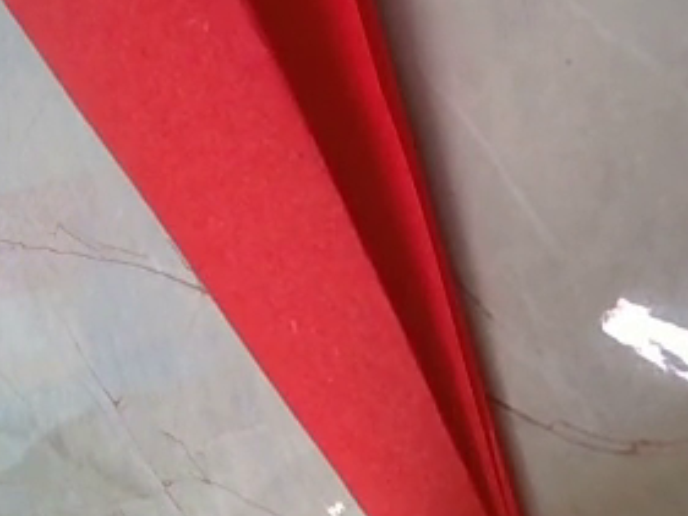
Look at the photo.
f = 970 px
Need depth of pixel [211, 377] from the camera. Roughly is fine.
12cm.
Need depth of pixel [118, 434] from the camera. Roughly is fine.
15cm.
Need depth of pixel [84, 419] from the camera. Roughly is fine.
16cm.
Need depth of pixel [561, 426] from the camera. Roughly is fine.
7cm.
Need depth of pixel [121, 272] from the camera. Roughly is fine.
13cm.
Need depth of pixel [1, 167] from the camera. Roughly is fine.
15cm.
